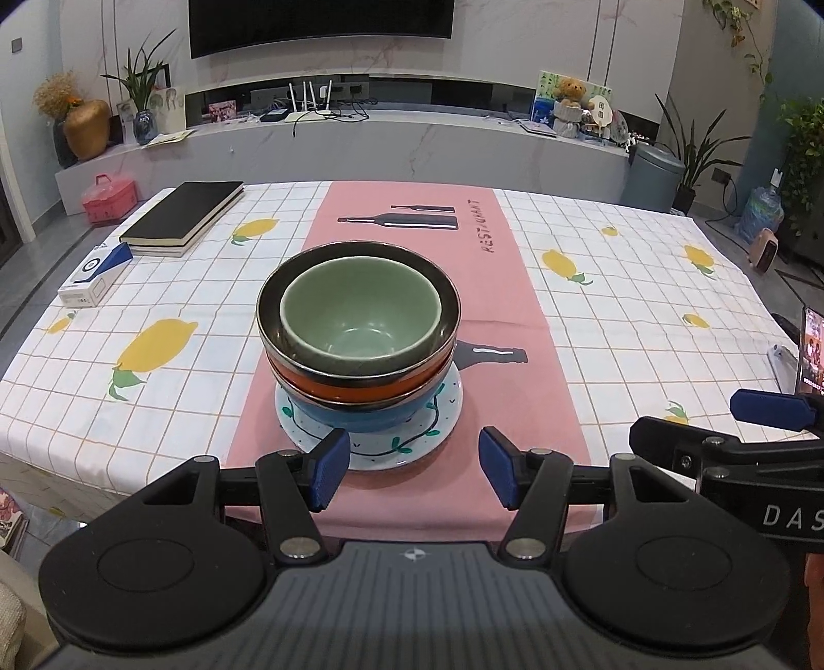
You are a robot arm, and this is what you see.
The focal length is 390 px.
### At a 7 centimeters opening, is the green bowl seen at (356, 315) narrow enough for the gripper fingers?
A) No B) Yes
A)

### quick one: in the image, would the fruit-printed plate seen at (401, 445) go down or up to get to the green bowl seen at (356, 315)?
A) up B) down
A)

